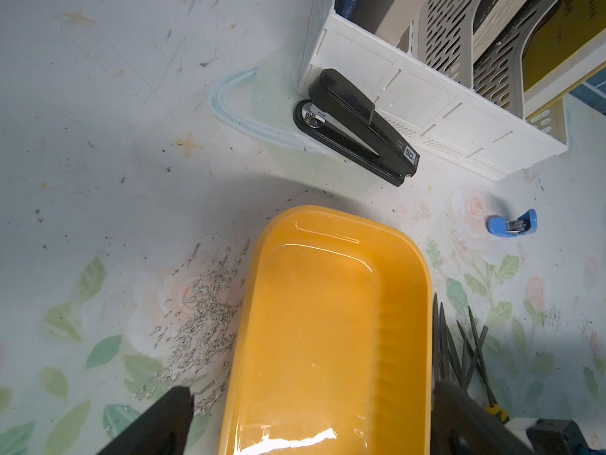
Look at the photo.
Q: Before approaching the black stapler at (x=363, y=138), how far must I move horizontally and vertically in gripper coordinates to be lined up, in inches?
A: right: 2.2, then up: 2.3
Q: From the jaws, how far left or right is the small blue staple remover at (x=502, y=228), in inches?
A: right: 10.8
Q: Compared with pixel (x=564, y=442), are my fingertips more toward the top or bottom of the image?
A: top
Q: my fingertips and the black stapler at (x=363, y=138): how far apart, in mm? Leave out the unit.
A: 245
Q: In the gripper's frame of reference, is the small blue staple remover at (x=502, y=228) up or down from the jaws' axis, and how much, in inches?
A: down: 2.3
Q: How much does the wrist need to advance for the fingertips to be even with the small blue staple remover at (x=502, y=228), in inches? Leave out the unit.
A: 10.7
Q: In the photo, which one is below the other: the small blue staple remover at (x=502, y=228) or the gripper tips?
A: the gripper tips
